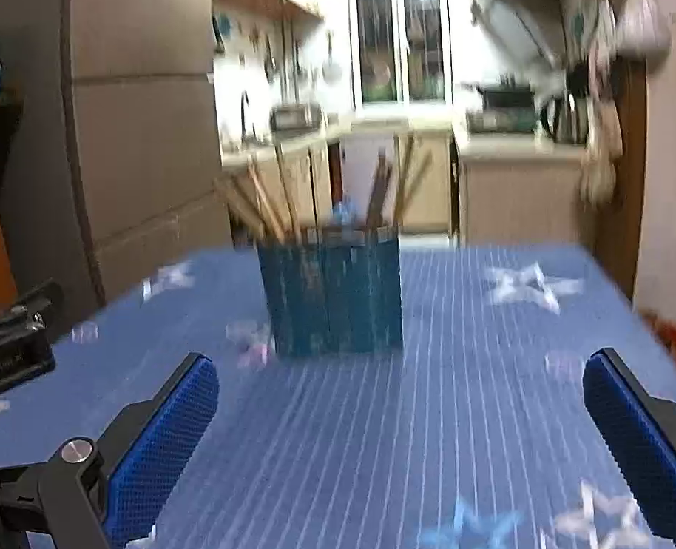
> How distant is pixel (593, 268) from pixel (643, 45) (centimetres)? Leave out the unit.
84.6
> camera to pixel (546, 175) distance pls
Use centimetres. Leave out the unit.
147.7
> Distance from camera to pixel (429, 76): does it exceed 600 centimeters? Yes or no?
no
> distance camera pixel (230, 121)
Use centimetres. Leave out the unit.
256.7
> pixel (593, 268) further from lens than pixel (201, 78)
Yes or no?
no
